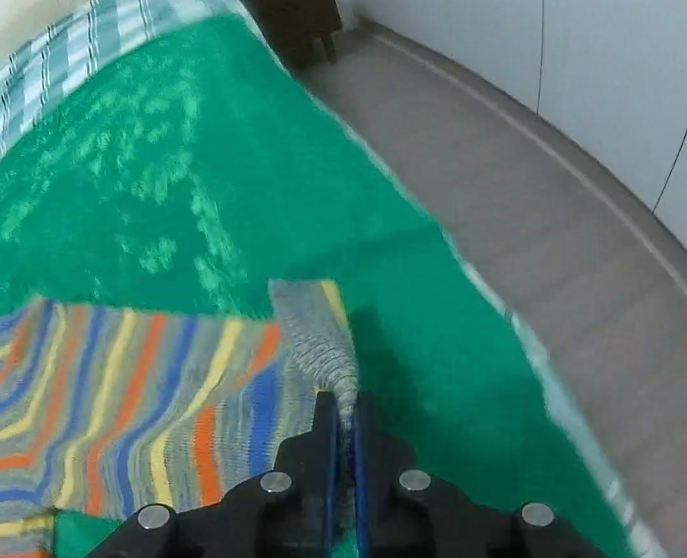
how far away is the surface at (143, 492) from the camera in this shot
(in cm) Approximately 15.8 centimetres.
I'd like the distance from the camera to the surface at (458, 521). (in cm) Approximately 6.2 centimetres.
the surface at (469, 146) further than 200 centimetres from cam No.
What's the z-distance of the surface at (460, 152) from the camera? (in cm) Approximately 95.1 centimetres.
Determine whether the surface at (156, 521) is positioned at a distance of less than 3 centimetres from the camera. No.
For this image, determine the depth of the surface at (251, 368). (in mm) Approximately 185 millimetres.
